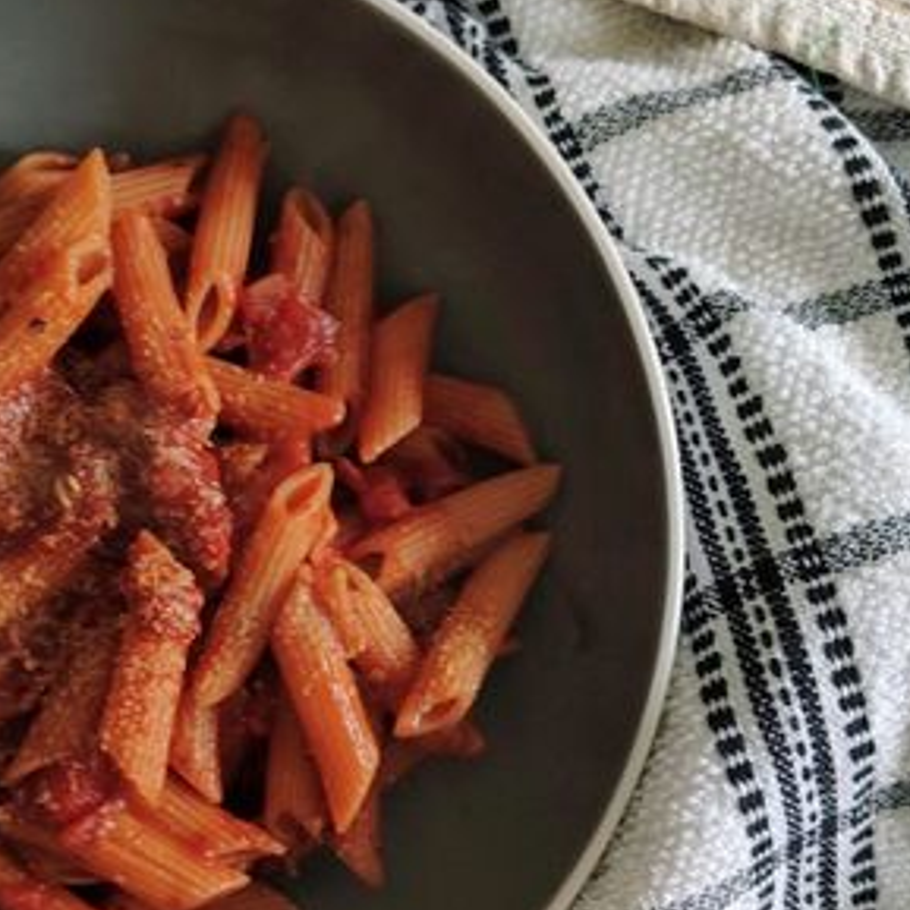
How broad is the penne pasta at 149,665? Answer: About 0.5 inches.
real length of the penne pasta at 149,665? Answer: Somewhere around 1.7 inches.
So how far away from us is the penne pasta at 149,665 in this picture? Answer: Estimated at 22.2 inches.
